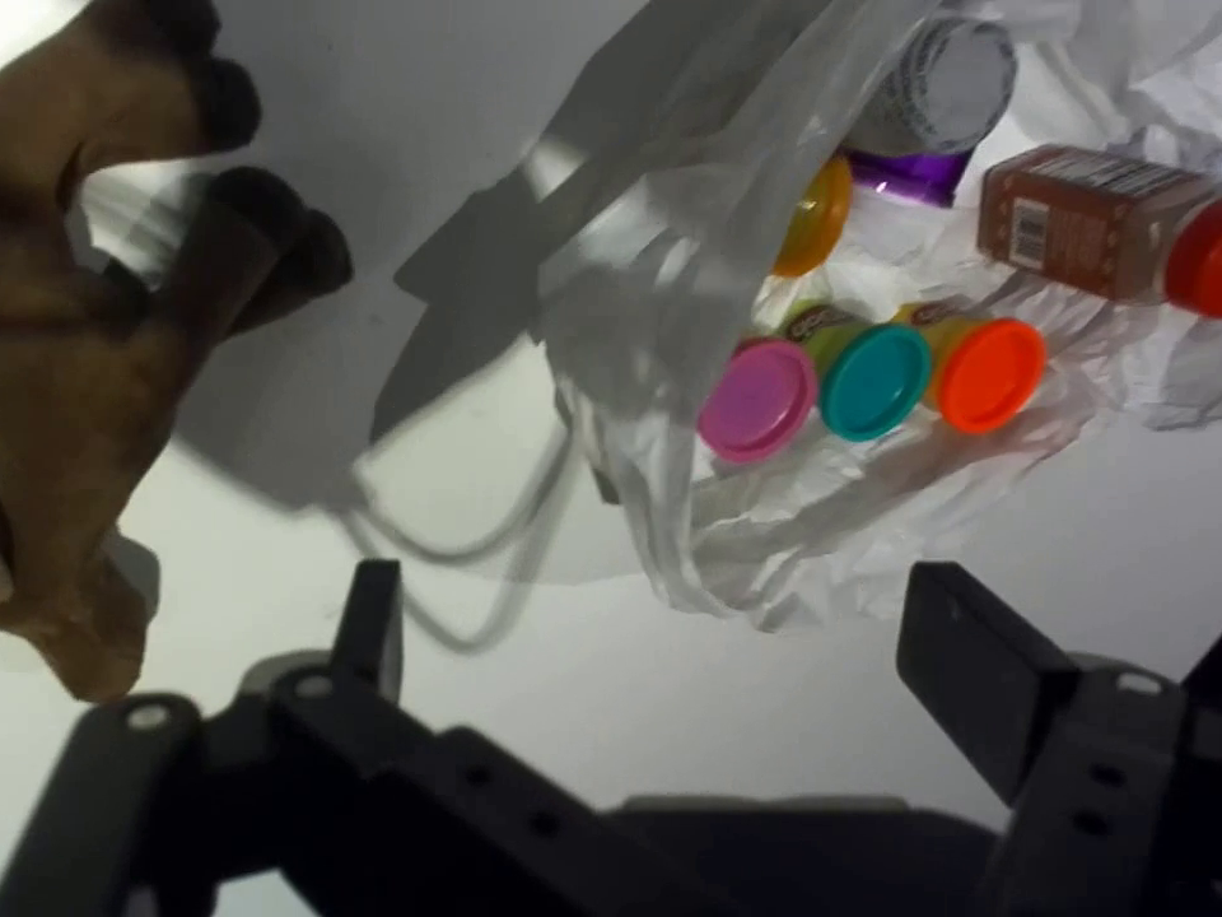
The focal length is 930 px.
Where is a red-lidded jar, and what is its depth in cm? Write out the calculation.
Pixel: (1088, 226)
Edges: (1116, 303), (1149, 162)
Size in the image = √((1149 - 1116)² + (303 - 162)²) = 145 px
Physical size ≈ 5.8 cm
Depth = focal length · physical size / size in the image = 930 · 5.8 / 145 = 37.2 cm
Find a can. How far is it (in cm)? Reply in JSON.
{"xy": [954, 84], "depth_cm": 29.4}
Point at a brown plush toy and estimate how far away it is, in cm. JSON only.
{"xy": [57, 368], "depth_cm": 27.1}
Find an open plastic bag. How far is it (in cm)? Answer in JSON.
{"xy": [648, 368], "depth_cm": 28.9}
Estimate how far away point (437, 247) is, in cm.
34.7
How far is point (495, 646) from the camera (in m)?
0.452
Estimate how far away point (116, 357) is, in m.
0.278
